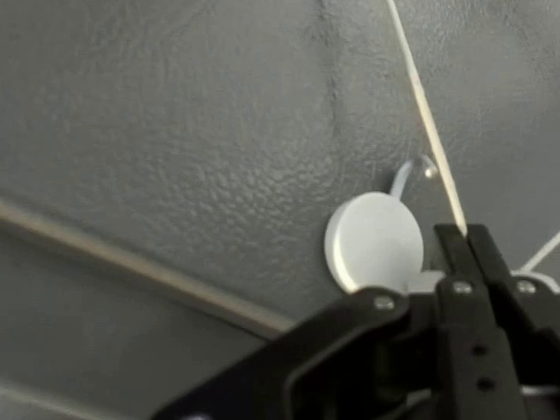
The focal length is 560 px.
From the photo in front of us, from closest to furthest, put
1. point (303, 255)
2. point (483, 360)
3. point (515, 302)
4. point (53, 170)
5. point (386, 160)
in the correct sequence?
point (483, 360), point (515, 302), point (53, 170), point (303, 255), point (386, 160)

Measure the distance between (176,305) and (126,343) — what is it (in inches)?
0.61

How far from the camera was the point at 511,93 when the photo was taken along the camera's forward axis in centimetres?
22.9

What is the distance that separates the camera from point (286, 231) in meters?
0.164

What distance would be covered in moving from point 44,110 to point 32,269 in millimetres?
38

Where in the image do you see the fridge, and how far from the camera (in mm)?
(191, 77), 162 mm

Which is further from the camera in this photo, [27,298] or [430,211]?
[430,211]

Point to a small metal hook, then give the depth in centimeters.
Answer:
[403,178], 18.8 centimeters

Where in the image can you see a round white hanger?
[377, 241]

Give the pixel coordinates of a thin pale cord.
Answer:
(415, 80)

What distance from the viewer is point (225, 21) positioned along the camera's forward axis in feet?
0.561

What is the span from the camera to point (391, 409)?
121 millimetres

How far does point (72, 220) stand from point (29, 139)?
2.1 centimetres

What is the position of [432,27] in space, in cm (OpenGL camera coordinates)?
(6.0, 7.2, -21.4)

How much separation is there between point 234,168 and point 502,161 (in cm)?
11.6

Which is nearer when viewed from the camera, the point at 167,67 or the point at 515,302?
the point at 515,302

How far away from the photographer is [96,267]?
148 millimetres

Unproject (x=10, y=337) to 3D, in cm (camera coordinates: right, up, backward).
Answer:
(-6.1, -2.9, -14.0)

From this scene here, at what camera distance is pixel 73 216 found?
14.1cm

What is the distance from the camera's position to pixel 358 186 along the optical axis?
18.0cm

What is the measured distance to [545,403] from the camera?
0.291ft
